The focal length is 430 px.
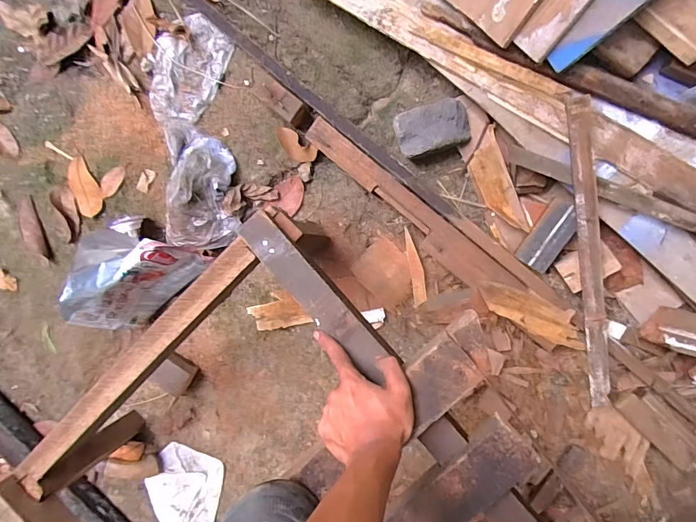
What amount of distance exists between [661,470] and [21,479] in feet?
3.408

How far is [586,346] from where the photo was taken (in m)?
0.723

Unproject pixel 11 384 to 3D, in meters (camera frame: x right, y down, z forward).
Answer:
(-0.703, 0.258, 0.888)

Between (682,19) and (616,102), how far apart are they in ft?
0.392

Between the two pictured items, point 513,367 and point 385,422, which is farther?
point 513,367

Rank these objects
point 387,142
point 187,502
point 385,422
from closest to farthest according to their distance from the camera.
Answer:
point 385,422, point 387,142, point 187,502

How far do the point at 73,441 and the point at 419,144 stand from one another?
26.52 inches

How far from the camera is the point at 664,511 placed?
755 millimetres

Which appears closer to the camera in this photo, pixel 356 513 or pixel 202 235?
pixel 356 513

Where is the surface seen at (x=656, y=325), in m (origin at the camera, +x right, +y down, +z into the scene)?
(0.472, 0.098, 0.652)

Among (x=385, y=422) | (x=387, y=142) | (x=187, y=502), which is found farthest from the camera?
(x=187, y=502)

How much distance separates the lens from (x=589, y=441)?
2.540 ft

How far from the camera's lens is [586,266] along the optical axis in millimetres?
678

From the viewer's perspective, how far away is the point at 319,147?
2.475 ft

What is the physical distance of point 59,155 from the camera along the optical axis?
85.8cm

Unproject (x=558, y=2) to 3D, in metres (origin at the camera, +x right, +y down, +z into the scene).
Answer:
(0.283, -0.348, 0.584)

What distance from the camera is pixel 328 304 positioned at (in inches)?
20.21

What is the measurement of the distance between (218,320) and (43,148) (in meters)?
0.492

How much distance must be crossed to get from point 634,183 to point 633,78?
153mm

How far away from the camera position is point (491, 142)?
2.403 ft

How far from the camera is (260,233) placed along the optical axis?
517mm

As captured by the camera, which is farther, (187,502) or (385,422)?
(187,502)

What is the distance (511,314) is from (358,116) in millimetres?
443
